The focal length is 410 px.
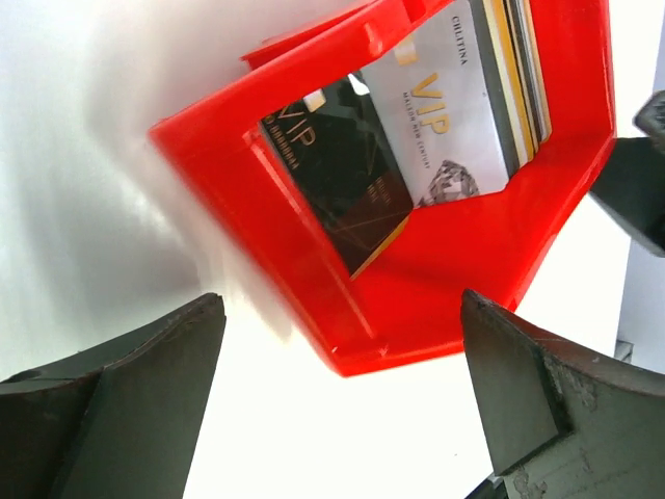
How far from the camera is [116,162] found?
0.131 metres

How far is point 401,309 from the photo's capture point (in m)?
0.167

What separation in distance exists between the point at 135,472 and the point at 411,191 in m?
0.162

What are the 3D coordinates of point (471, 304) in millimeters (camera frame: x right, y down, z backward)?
(45, 18, -135)

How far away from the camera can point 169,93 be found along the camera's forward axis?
138mm

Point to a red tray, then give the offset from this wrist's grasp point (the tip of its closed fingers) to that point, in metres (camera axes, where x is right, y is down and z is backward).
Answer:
[281,209], offset (-0.018, -0.031, 0.029)

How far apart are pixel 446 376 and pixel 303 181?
19.0 centimetres

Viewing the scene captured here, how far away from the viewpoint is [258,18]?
0.507ft

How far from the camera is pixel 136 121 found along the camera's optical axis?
0.437ft

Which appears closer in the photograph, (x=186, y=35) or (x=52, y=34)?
(x=52, y=34)

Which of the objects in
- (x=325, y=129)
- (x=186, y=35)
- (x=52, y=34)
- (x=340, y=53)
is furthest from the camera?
(x=325, y=129)

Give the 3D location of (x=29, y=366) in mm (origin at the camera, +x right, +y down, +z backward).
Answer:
(-96, 36, -124)

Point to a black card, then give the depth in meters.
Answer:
(338, 173), 0.172 meters

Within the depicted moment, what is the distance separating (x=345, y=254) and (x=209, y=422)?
0.091 metres

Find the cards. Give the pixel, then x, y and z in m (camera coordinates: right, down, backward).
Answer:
(442,114), at (0.046, -0.060, -0.178)

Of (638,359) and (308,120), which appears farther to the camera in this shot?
(638,359)

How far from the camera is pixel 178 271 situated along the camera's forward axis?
0.150 meters

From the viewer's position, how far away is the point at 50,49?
11.6cm

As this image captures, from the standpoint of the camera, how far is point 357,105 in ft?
0.568

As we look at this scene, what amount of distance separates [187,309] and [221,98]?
6.3cm
